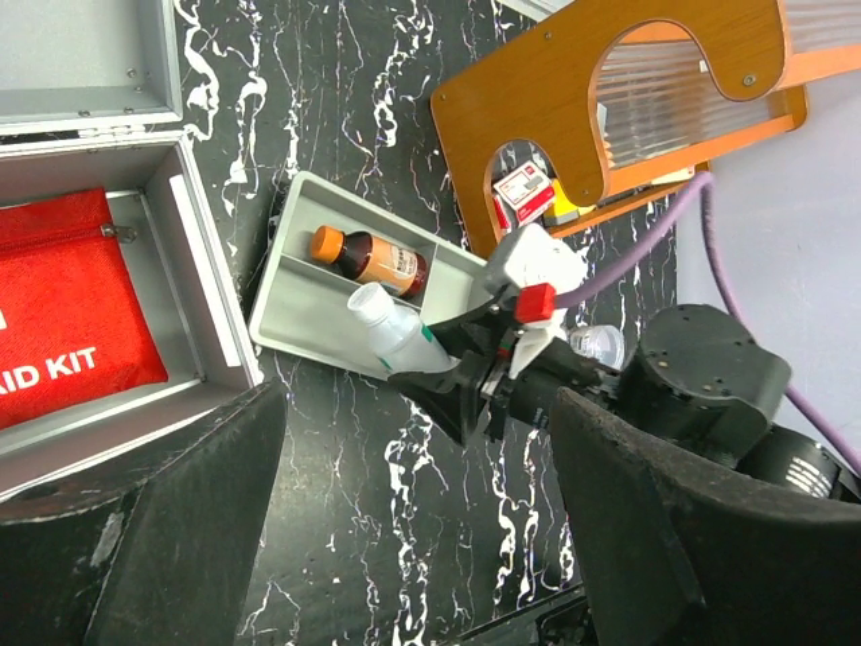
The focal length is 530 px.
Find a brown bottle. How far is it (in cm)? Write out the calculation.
Location: (366, 259)
Edges: (314, 237), (424, 283)
Span in pixels = √((424 - 314)² + (283 - 237)²) = 119 px
Real span ≈ 10.6 cm
Distance from the camera = focal length · real span / span in pixels = 530 · 10.6 / 119 = 47.2 cm
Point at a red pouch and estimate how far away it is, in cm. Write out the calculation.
Location: (76, 342)
Edges: (27, 205), (83, 402)
Span in pixels = √((83 - 27)² + (402 - 205)²) = 205 px
Real span ≈ 12.6 cm
Distance from the camera = focal length · real span / span in pixels = 530 · 12.6 / 205 = 32.6 cm
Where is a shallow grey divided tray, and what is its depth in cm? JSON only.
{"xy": [300, 316], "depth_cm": 45.0}
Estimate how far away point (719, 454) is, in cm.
27.1
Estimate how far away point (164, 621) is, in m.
0.082
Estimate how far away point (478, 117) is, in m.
0.494
